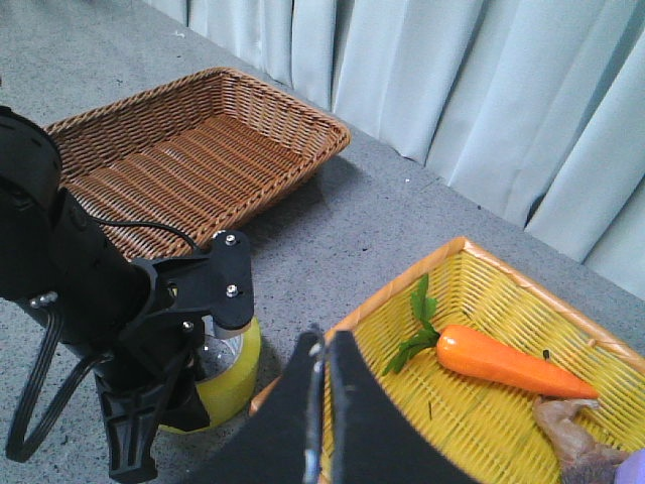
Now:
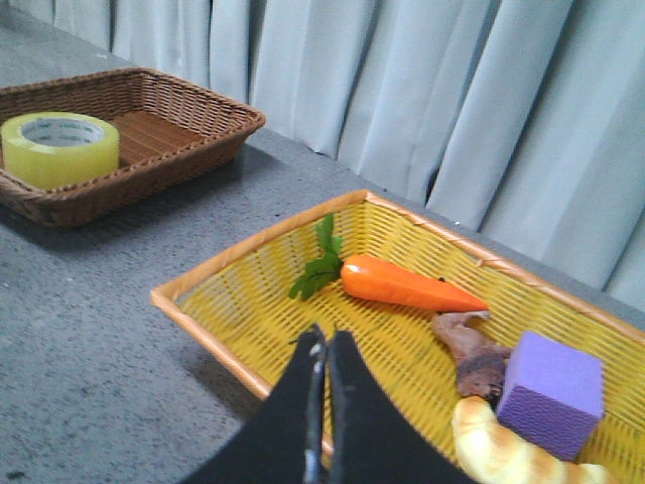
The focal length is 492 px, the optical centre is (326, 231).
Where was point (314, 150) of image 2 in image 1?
[402, 154]
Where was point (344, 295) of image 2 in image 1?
[437, 364]
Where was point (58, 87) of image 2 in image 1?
[140, 102]
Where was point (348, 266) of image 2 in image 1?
[445, 339]
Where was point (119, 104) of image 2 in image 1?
[200, 110]
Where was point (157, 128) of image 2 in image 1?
[240, 138]
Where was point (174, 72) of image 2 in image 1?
[254, 58]
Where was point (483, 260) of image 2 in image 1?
[595, 340]
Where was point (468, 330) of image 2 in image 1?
[575, 428]
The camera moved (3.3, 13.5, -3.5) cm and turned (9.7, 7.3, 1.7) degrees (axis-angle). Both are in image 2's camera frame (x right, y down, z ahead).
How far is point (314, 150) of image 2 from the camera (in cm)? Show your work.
In image 1: (402, 154)
Lens distortion: small
With the camera's turn undone = (402, 154) rotated by (-9.7, -7.3, -1.7) degrees = (337, 237)
Parallax in y = 237 - 150 = 87 px
Pixels from centre = 237 - 231 = 6 px
Depth = (focal length * move down - pixels from centre * move ahead) / parallax = (492 * 13.5 - 6 * (-3.5)) / 87 = (6642 - (-21)) / 87 = 6663 / 87 = 76.6 cm
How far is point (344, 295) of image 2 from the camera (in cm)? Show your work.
In image 1: (437, 364)
Lens distortion: small
With the camera's turn undone = (437, 364) rotated by (-9.7, -7.3, -1.7) degrees = (383, 452)
Parallax in y = 452 - 295 = 157 px
Pixels from centre = 452 - 231 = 221 px
Depth = (focal length * move down - pixels from centre * move ahead) / parallax = (492 * 13.5 - 221 * (-3.5)) / 157 = (6642 - (-773.5)) / 157 = 7415.5 / 157 = 47.2 cm
